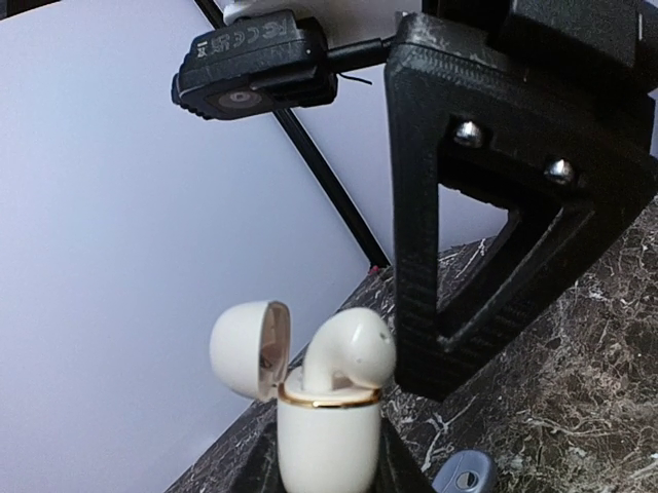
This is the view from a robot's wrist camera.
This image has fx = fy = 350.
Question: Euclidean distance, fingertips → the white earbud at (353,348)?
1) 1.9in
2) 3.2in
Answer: 1)

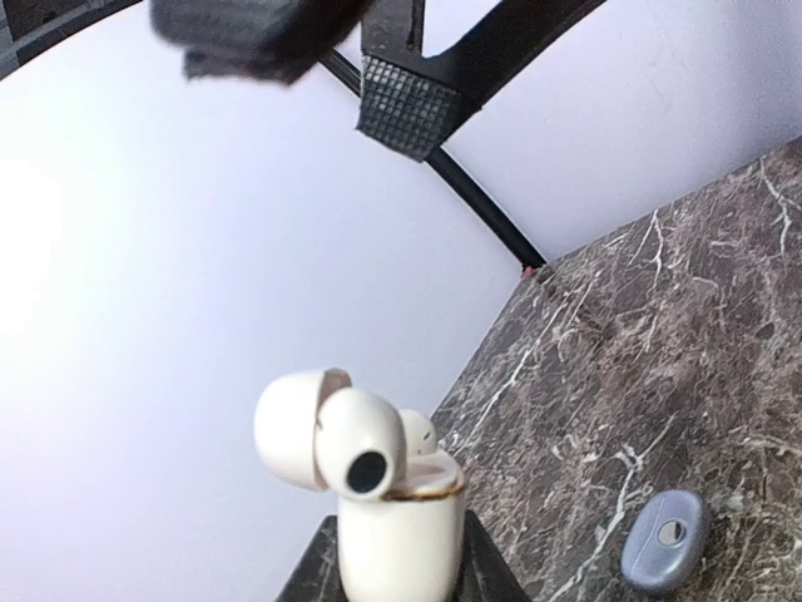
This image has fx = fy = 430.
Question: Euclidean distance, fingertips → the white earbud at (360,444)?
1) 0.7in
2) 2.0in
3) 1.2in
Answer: 2)

